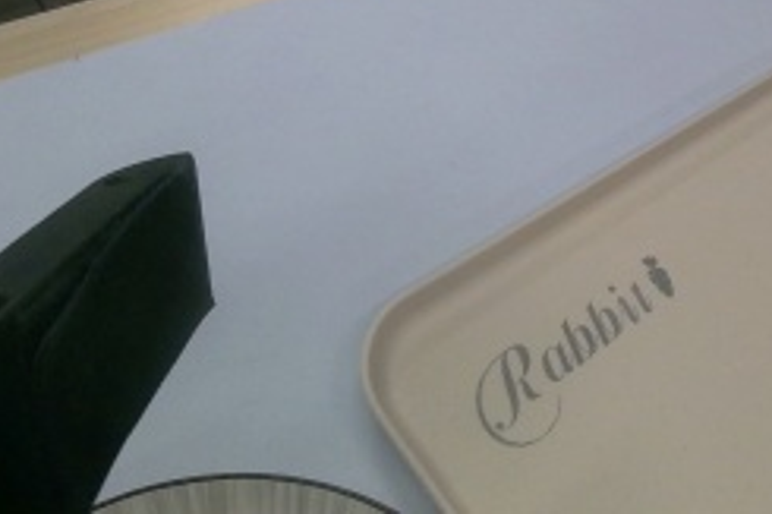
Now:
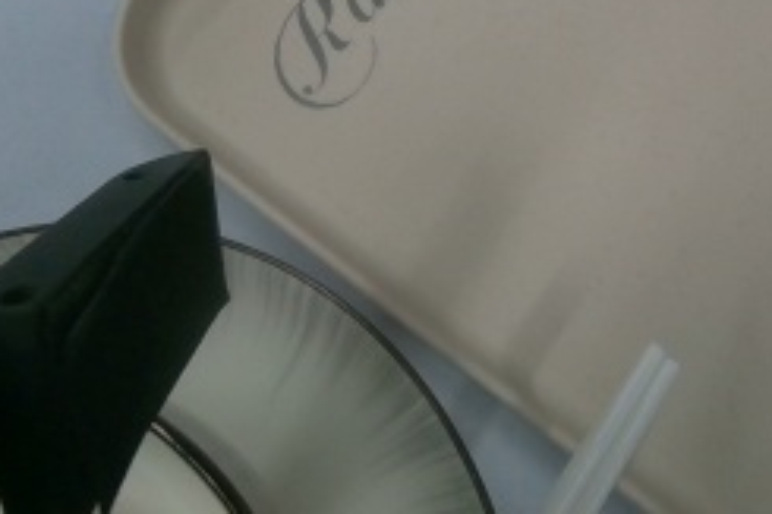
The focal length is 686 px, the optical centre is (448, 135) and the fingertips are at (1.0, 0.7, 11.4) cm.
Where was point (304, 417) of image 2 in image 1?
out of view
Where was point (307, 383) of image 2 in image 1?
out of view
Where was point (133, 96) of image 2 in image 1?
[368, 388]
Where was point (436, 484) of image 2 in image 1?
out of view
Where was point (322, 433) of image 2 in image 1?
out of view
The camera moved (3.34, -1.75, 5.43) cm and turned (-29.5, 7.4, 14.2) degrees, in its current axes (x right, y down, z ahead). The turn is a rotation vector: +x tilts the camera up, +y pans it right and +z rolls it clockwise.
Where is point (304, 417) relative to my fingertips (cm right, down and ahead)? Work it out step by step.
In image 1: out of view, so can't triangulate
Estimated depth ≈ 15.6 cm
Right of the camera = (x − centre x) × depth ÷ focal length = (304 − 448) × 15.6 ÷ 686 = -3.3 cm
Down from the camera = (y − centre y) × depth ÷ focal length = (417 − 135) × 15.6 ÷ 686 = 6.4 cm
Offset = (right, down, depth) − fingertips = (-3.3, 6.4, 15.6) − (1.0, 0.7, 11.4) = (-4.3, 5.7, 4.2) cm
Between the fingers? no
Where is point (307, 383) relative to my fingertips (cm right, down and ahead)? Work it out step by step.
In image 1: out of view, so can't triangulate
Estimated depth ≈ 15.6 cm
Right of the camera = (x − centre x) × depth ÷ focal length = (307 − 448) × 15.6 ÷ 686 = -3.2 cm
Down from the camera = (y − centre y) × depth ÷ focal length = (383 − 135) × 15.6 ÷ 686 = 5.6 cm
Offset = (right, down, depth) − fingertips = (-3.2, 5.6, 15.6) − (1.0, 0.7, 11.4) = (-4.2, 4.9, 4.2) cm
Between the fingers? no
